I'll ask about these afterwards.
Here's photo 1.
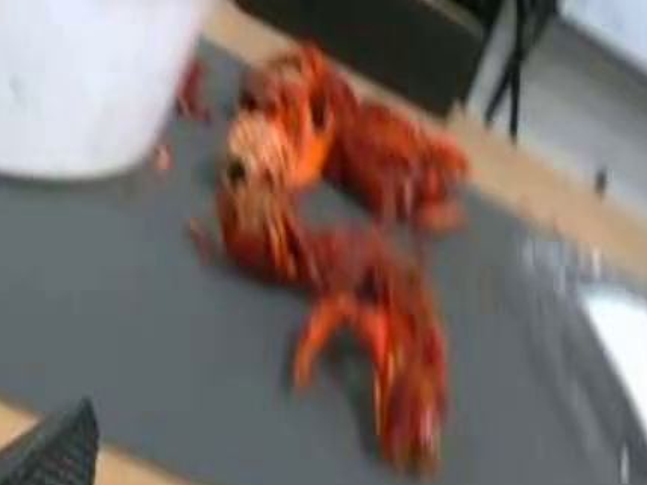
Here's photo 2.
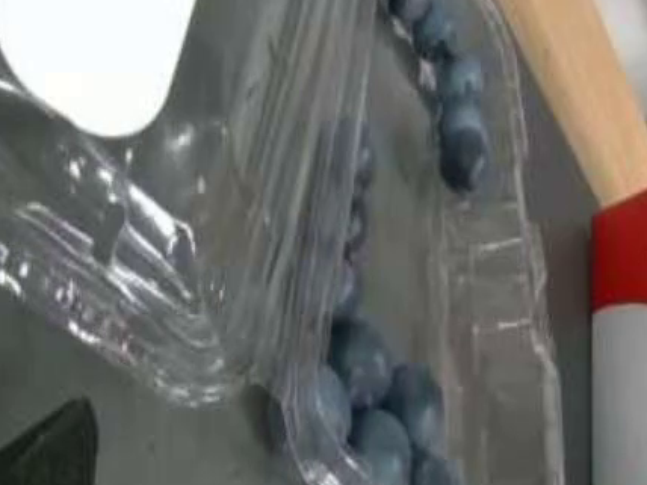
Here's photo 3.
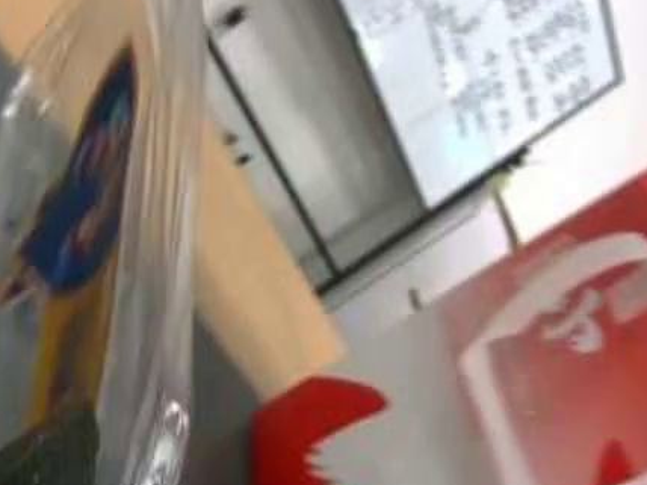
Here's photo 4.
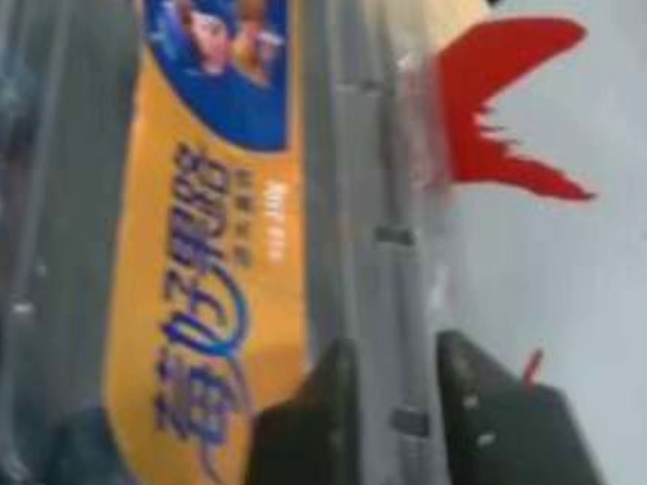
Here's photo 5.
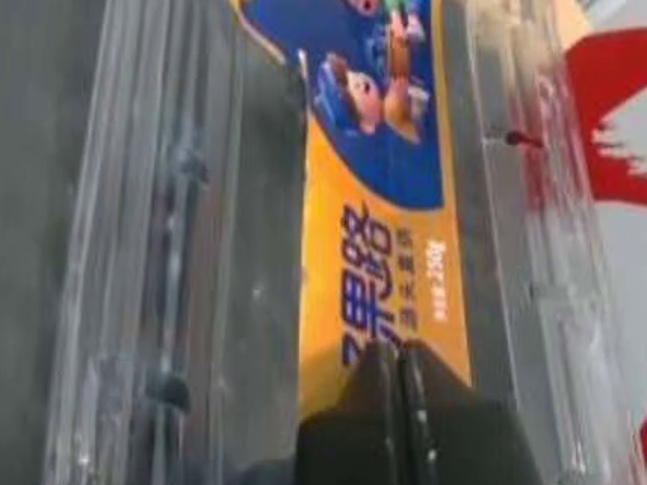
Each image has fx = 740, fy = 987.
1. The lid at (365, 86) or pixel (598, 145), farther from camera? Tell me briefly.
Pixel (598, 145) is the farther one.
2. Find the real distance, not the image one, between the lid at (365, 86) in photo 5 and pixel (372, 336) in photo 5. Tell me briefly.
50 mm or so.
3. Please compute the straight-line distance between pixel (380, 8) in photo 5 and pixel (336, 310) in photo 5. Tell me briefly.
They're about 69 mm apart.
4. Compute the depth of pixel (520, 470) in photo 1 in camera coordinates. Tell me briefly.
Pixel (520, 470) in photo 1 sits about 311 mm away.
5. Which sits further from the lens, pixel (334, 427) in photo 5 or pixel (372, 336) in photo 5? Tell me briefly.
It's pixel (372, 336) in photo 5.
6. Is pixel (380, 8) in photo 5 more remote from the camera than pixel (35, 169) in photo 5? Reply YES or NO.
YES.
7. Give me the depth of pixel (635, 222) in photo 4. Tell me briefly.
246 mm or so.
